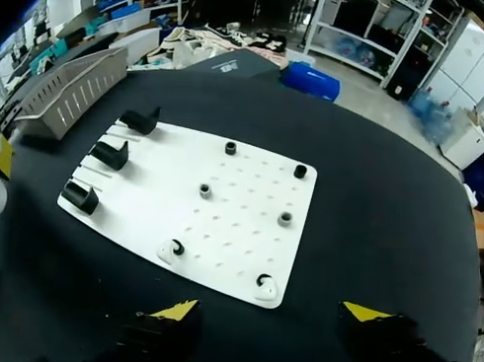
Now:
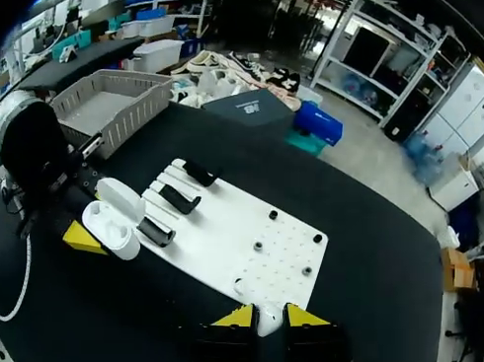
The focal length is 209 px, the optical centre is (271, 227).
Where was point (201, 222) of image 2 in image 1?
[136, 175]
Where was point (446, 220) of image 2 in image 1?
[461, 178]
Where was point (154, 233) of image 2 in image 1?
[78, 197]
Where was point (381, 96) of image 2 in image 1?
[379, 55]
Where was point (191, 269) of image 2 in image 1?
[119, 236]
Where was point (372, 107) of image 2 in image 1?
[371, 67]
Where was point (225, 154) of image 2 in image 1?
[179, 99]
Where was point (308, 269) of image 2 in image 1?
[287, 216]
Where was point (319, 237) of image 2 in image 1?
[302, 169]
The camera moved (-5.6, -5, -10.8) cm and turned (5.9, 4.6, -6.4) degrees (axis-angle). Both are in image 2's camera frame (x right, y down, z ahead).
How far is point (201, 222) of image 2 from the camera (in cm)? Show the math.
Match in image 1: (136, 175)
Lens distortion: too large to triangulate
Estimated depth ≈ 29.3 cm
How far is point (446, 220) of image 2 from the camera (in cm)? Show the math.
Match in image 1: (461, 178)
Lens distortion: too large to triangulate
Estimated depth ≈ 203.7 cm
